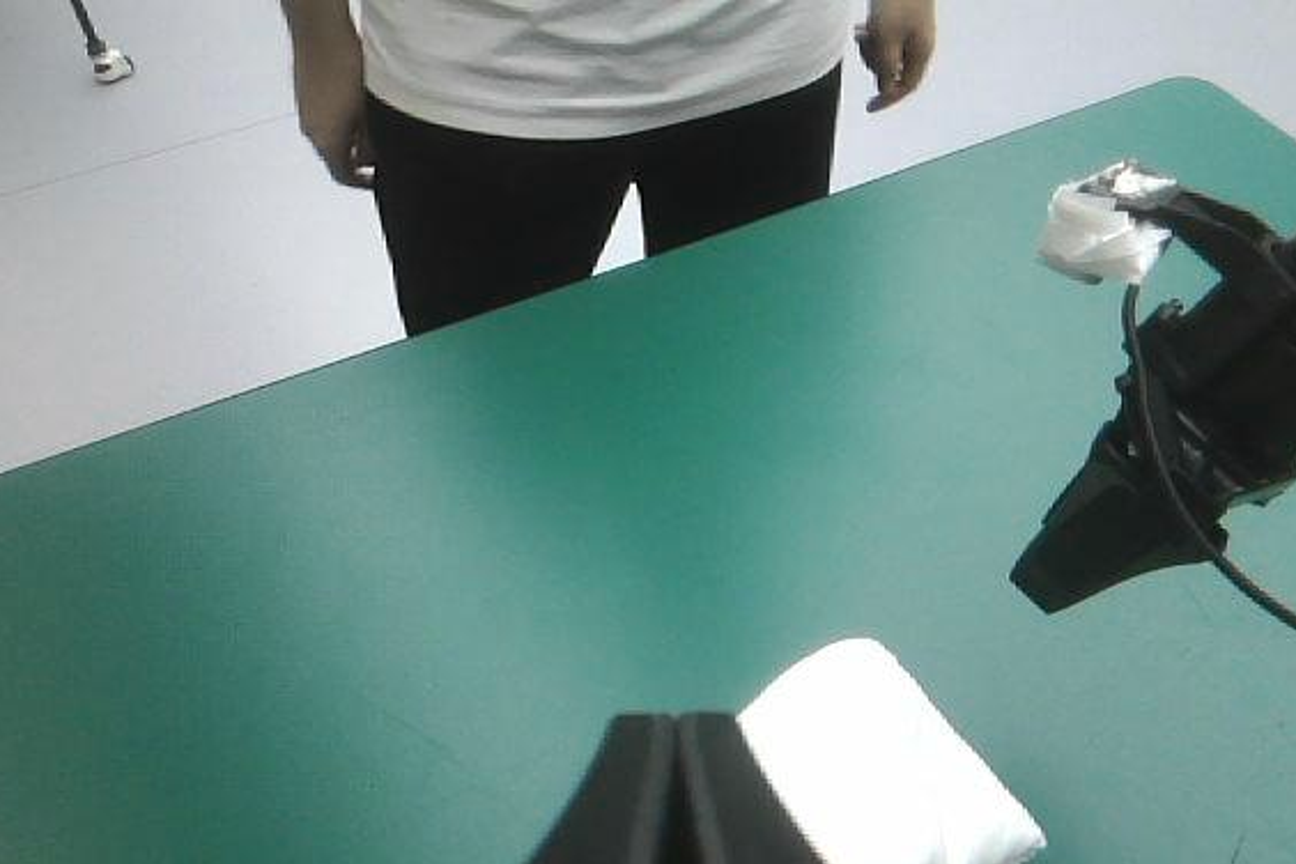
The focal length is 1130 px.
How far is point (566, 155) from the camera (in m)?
0.813
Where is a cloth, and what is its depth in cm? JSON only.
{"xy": [901, 810], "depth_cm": 48.2}
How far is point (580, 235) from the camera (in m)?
0.887
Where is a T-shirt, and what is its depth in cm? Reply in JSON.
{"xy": [488, 67], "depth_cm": 74.7}
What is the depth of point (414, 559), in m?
0.639
